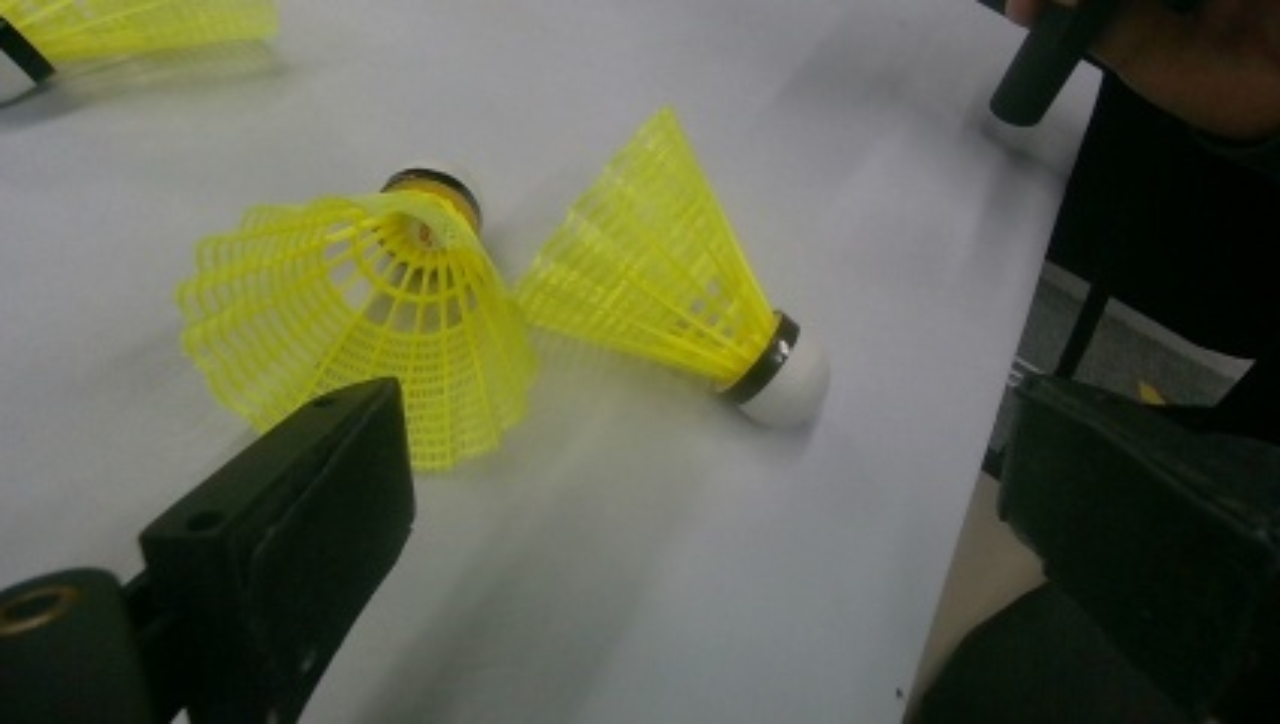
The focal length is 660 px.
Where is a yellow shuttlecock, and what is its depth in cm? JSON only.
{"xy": [348, 294], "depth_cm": 15.7}
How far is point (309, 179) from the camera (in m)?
0.19
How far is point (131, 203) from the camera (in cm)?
16.9
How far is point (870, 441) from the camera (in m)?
0.18
